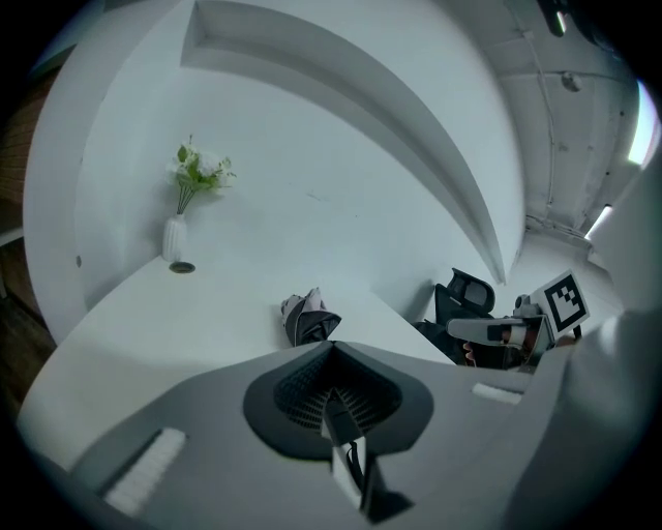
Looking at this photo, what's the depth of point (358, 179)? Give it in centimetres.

49.9 centimetres

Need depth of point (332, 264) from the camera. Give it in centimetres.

57.8 centimetres

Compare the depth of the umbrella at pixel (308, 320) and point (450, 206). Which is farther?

point (450, 206)

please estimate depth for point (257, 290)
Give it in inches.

14.7 inches

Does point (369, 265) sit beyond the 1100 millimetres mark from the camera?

no

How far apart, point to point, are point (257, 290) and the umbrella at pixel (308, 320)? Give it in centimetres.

21.0 centimetres

